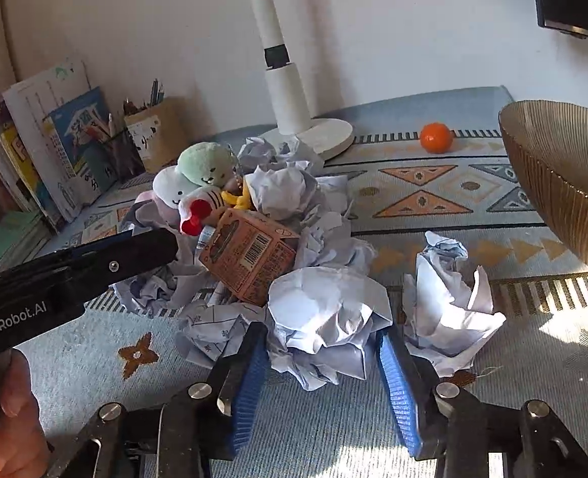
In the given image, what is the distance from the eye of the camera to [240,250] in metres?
0.179

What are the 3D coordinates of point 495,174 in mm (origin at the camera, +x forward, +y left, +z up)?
(260, -200, 67)

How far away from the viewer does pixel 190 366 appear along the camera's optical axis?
183 mm

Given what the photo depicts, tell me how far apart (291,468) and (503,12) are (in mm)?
558

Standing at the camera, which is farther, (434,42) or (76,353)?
(434,42)

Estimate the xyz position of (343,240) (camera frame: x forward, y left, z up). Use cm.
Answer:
(18.1, -2.9, -0.1)

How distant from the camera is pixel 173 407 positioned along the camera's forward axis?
0.068 m

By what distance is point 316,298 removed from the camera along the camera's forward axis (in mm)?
110

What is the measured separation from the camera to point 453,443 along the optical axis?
5.2cm

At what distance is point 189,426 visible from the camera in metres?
0.062

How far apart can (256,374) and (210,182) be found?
0.191m

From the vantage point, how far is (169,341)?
0.205 metres

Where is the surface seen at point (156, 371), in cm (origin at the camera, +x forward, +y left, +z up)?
(18.5, 9.6, -8.8)

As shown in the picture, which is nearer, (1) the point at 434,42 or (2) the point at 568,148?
(2) the point at 568,148

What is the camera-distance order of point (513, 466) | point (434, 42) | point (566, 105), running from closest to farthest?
point (513, 466) < point (566, 105) < point (434, 42)

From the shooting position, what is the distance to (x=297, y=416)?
5.56 inches

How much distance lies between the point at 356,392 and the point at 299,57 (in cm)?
45.8

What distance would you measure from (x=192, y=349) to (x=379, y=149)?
0.306 metres

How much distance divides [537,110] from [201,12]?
495 mm

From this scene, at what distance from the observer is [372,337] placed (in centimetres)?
10.9

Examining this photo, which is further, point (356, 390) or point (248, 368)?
point (356, 390)

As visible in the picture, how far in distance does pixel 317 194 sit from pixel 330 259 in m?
0.053

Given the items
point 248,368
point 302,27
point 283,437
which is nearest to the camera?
point 248,368
